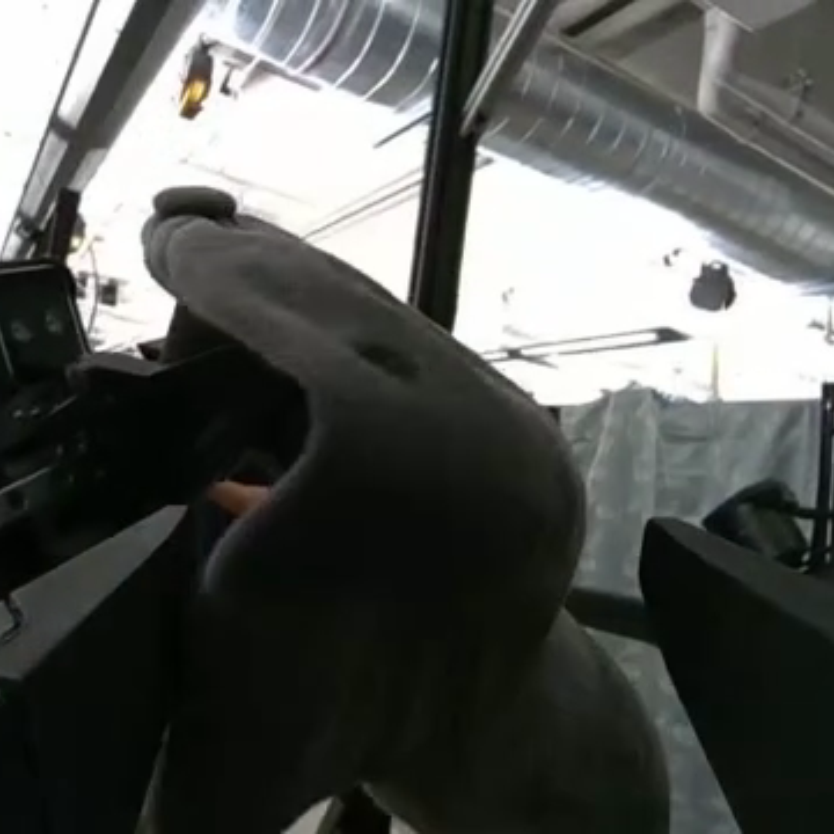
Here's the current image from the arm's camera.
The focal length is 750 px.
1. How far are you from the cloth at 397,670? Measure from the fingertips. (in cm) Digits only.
1.8
